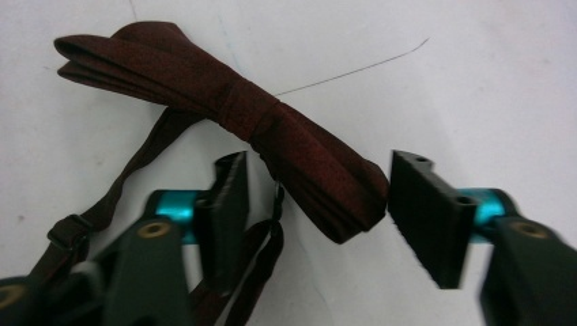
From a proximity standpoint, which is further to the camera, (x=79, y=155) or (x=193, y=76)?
(x=79, y=155)

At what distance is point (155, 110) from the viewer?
0.425 ft

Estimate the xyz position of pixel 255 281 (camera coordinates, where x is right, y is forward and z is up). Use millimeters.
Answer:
(-13, 118, -48)

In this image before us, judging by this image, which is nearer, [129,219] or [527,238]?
[527,238]

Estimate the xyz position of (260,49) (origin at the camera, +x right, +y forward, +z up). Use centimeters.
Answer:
(-1.3, 14.0, 5.3)

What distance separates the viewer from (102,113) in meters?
0.127

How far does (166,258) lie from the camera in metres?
0.055

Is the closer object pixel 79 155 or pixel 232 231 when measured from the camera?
pixel 232 231

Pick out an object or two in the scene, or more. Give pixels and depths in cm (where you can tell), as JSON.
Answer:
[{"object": "strap", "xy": [102, 209], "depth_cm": 11.6}, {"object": "dark red bow tie", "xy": [225, 114]}]

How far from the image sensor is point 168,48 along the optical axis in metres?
0.108

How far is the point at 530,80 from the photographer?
0.489 ft

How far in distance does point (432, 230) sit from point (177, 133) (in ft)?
0.341

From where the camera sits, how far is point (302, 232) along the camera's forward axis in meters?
0.125

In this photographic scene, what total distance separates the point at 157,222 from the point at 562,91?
19.4cm

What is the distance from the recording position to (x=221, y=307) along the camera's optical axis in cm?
9.6

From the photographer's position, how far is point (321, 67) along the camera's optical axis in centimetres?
14.1

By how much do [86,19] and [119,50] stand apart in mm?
65

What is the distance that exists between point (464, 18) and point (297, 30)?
89 millimetres
